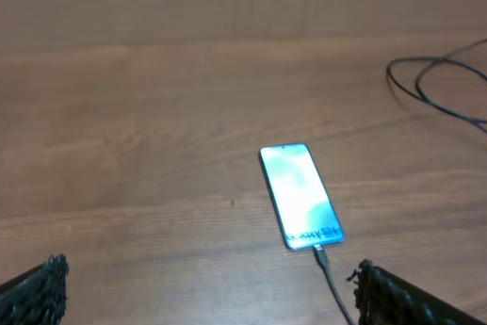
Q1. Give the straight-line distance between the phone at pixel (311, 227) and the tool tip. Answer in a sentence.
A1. Right now, the phone at pixel (311, 227) is 12.6 in from the gripper tips.

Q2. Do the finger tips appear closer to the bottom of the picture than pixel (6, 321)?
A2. No.

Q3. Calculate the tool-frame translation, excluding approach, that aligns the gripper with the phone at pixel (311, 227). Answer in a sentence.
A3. The sideways and vertical offset from the gripper's axis to the phone at pixel (311, 227) is 4.8 in right and 6.5 in down.

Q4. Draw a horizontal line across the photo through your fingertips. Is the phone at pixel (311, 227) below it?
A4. No.

